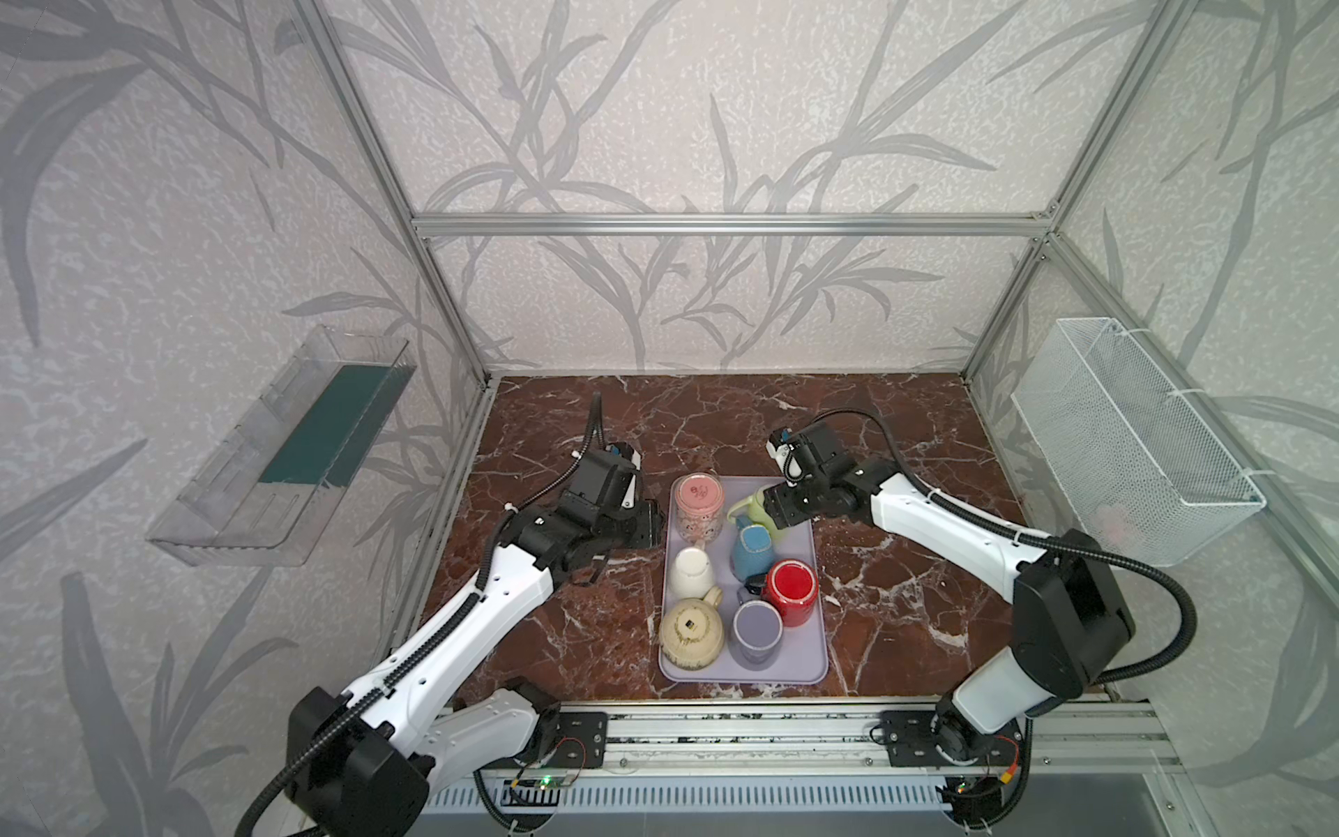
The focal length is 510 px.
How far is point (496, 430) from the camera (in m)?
1.143
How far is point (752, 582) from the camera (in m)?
0.887
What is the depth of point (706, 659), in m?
0.773
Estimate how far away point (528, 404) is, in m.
1.184
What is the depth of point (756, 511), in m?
0.895
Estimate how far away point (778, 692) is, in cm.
79.9
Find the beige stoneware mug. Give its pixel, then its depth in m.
(692, 630), 0.773 m
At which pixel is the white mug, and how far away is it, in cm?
(692, 572), 81.5 cm
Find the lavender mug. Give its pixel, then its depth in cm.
(758, 626), 77.9 cm
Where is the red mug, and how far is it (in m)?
(791, 586), 0.825 m
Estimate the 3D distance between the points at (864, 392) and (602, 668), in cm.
81.2
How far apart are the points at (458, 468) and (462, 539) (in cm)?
20.5
